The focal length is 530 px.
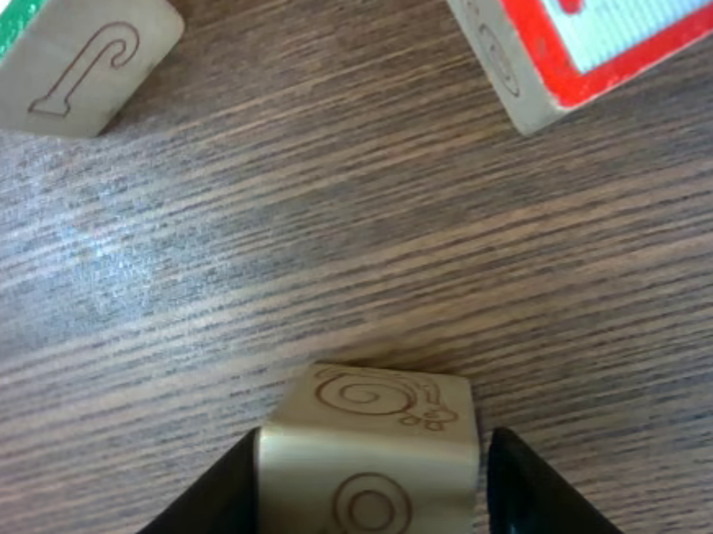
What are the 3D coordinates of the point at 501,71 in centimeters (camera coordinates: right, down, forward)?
(2.2, -3.0, 8.0)

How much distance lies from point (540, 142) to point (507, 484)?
58 mm

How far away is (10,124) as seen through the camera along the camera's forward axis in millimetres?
87

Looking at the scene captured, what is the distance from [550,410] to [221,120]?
84 mm

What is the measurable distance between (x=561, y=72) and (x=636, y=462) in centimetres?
7.7

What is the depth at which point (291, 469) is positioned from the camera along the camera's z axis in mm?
75

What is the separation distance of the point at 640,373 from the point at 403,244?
0.166 ft

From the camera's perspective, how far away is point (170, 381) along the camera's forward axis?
0.113 meters

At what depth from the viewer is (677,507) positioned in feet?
0.325

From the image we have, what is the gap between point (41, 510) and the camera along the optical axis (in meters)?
0.122

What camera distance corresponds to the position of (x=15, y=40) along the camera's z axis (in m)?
0.074

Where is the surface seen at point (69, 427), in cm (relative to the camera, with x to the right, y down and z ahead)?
(-6.2, 3.5, 11.8)

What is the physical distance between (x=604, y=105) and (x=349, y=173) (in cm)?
4.7

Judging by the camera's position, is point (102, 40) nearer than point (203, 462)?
Yes

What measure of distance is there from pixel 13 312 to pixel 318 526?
3.28 inches

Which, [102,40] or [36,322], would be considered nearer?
[102,40]

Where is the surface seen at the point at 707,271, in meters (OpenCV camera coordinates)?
(0.063, 0.001, 0.092)

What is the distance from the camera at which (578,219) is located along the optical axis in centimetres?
9.5

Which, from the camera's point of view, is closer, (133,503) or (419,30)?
(419,30)

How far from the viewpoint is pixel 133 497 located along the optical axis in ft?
0.388

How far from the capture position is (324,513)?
0.076 meters
